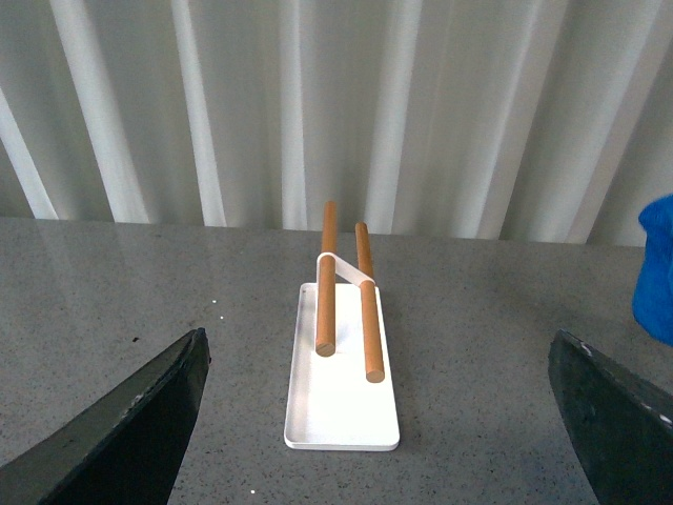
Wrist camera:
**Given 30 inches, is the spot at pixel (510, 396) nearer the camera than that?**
Yes

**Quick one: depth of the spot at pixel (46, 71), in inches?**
About 24 inches

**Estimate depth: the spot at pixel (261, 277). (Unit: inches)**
About 24 inches

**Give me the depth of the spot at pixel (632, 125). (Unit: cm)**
About 62 centimeters

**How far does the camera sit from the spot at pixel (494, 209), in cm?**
About 71 centimeters

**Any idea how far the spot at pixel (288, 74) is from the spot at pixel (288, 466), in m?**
About 0.50 meters

